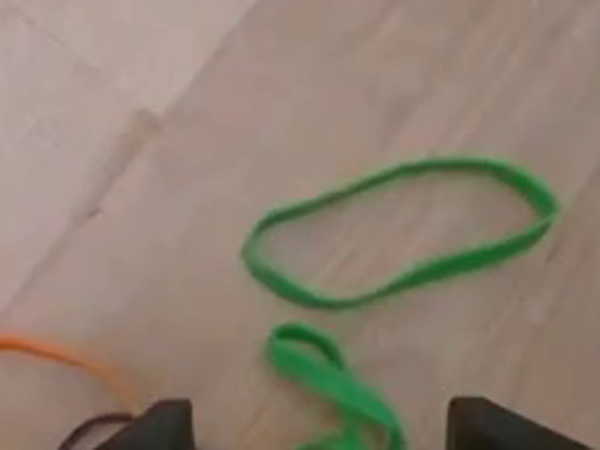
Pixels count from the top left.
Relative to the camera, the surface at (180, 251) sits at a depth of 8 inches.
As the crow flies, the surface at (164, 146) to the surface at (367, 77) is 2 inches.
The vector from the surface at (64, 275) to the surface at (472, 6) has a length of 5 inches.
Looking through the camera, the surface at (64, 275) is about 8 inches away.
The surface at (519, 122) has a depth from the camera of 9 inches.
